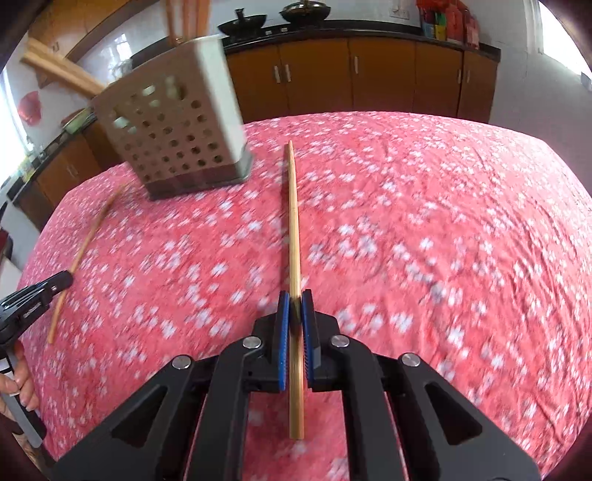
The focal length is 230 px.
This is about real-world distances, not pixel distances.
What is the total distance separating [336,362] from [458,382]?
8.4cm

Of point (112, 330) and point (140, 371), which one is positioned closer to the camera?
point (140, 371)

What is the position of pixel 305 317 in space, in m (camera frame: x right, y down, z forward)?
(0.004, 0.033, 0.095)

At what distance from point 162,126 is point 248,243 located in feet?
0.435

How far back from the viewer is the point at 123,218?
0.222 m

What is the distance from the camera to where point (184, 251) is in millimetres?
171

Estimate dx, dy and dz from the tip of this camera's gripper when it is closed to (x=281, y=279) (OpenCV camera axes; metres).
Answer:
(-0.010, -0.012, 0.014)

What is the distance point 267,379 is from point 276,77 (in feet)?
4.414

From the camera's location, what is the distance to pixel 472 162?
0.649ft

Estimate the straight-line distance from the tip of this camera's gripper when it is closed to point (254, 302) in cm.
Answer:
2.7

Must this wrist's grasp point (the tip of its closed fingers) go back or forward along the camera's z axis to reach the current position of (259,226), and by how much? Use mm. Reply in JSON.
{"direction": "forward", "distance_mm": 46}

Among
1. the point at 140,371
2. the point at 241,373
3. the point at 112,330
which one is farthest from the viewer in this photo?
the point at 112,330

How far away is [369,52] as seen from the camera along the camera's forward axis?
2.928ft

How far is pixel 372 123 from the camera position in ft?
0.878

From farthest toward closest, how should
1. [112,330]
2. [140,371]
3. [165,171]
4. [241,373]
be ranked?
[165,171] > [112,330] > [140,371] > [241,373]

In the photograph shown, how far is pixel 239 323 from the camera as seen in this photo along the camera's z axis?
0.129 meters

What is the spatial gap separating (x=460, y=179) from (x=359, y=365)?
0.701ft

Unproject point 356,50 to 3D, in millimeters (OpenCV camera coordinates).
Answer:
(329, -1034, 890)

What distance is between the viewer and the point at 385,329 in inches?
4.47

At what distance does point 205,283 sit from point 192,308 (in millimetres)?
20

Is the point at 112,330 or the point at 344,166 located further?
the point at 344,166

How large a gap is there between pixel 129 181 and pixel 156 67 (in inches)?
9.19

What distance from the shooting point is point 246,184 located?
0.213 meters

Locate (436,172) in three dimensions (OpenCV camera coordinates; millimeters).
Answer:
(142, -69, 192)

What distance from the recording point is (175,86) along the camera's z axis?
13.0cm

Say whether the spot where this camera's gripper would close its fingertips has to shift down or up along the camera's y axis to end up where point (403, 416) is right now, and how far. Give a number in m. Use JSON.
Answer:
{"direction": "down", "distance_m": 0.018}

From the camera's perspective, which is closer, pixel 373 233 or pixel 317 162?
pixel 373 233
